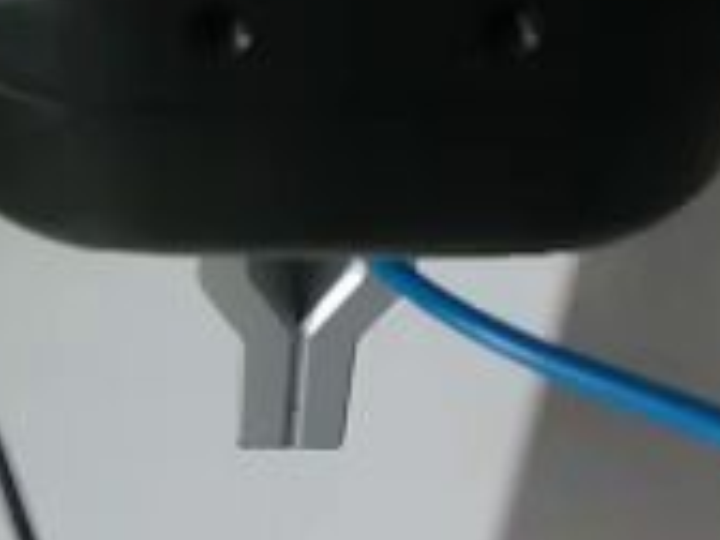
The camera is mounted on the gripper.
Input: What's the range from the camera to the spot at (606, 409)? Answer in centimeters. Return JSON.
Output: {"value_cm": 30.4}
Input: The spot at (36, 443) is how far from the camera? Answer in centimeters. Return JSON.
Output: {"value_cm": 34.1}
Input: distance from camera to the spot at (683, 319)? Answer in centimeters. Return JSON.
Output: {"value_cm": 31.2}
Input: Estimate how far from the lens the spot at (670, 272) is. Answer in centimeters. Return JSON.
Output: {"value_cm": 32.0}
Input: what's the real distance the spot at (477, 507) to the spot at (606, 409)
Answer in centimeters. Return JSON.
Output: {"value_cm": 3.7}
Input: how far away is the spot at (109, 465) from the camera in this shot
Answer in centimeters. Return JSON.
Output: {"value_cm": 33.1}
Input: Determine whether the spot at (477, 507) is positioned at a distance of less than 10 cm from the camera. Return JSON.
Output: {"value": false}
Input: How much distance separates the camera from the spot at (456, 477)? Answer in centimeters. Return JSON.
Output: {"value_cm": 30.4}
